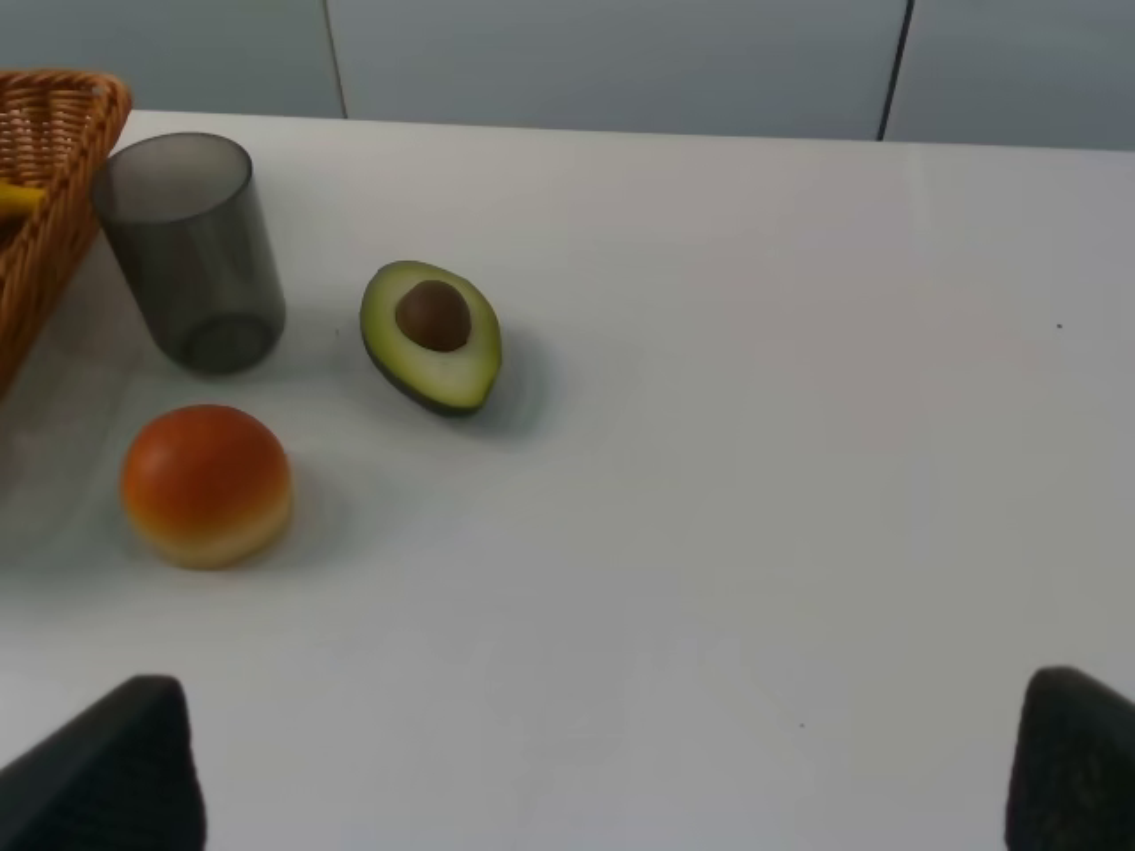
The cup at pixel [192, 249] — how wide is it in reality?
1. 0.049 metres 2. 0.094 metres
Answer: 1.
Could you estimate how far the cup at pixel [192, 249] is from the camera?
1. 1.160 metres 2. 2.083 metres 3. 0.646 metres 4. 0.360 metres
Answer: 4.
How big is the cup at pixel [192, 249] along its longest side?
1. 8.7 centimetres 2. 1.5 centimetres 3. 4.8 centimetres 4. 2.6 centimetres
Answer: 1.
